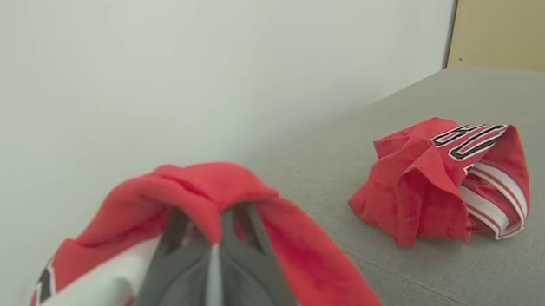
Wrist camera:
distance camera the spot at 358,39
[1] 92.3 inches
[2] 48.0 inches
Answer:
[2]
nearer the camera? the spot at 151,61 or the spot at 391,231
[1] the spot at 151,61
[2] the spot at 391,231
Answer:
[2]
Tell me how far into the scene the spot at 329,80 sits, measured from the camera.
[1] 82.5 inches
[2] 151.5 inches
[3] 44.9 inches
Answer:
[3]
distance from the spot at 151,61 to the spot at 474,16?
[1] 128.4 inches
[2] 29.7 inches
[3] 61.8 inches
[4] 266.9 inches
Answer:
[3]
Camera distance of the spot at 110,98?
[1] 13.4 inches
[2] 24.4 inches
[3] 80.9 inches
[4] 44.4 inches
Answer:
[2]
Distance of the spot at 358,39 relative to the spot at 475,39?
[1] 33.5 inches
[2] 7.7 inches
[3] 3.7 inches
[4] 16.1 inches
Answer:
[1]
